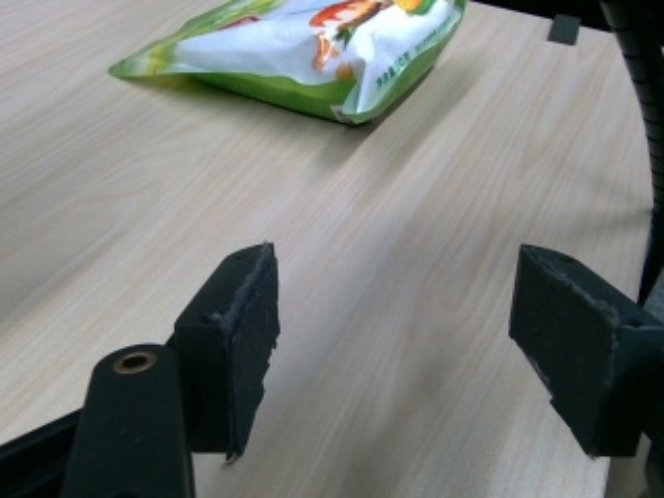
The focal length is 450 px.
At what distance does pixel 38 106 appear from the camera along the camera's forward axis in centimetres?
29.2

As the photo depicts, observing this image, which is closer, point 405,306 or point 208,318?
point 208,318

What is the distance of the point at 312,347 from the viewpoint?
180 mm

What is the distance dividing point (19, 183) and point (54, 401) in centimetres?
13.5

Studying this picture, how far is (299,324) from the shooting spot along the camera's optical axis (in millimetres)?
187

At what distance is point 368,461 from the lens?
5.99 inches

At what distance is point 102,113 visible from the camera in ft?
0.94

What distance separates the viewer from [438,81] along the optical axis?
0.985 feet

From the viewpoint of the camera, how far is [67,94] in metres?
0.30

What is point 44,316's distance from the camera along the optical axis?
0.635ft

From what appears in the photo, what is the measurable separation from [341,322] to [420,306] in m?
0.03

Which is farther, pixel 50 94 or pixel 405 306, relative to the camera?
pixel 50 94

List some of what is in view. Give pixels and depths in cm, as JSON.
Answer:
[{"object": "green-and-white bag", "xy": [312, 40], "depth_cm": 24.1}]

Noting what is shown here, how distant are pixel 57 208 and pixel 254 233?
0.338 ft

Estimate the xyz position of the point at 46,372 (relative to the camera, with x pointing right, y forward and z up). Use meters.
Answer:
(-0.109, 0.177, -0.047)

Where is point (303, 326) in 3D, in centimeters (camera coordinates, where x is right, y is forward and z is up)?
(-1.1, 18.6, -3.2)

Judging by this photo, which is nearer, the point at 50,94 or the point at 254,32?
the point at 254,32

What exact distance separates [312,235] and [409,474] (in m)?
0.11
